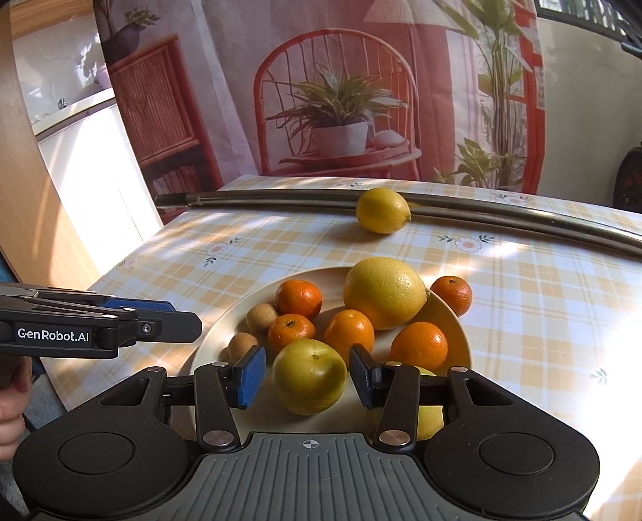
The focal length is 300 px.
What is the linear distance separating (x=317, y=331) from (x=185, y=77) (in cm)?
66.3

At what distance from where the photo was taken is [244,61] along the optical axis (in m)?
0.544

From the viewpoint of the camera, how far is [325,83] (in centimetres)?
59.4

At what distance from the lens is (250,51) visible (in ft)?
1.733

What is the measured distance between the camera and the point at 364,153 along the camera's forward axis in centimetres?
70.5

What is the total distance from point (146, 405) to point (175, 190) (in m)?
0.761

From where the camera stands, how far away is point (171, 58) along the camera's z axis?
0.501 meters

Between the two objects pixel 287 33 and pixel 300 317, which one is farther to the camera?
pixel 287 33

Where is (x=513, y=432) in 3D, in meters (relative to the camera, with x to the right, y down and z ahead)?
(0.049, 0.036, 0.051)

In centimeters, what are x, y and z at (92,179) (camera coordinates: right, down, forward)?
(-88.2, -41.2, 94.6)

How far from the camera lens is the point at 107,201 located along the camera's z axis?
1036 mm

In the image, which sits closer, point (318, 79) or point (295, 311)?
point (295, 311)

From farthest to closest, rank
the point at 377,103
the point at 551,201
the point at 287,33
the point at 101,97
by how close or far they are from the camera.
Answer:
the point at 101,97 > the point at 377,103 > the point at 287,33 > the point at 551,201

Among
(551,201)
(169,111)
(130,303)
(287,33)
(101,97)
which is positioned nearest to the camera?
(130,303)

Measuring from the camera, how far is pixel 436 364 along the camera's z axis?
0.175 metres

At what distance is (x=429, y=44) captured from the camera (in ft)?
1.733

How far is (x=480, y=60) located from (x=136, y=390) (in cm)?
94.4

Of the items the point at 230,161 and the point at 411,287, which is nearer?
the point at 411,287

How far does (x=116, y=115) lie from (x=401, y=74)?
1.154 metres

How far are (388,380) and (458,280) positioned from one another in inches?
6.32

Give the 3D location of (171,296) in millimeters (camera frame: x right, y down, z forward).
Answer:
(-162, 20, 334)

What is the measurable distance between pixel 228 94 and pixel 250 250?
1.519 ft

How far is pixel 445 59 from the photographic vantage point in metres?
0.553
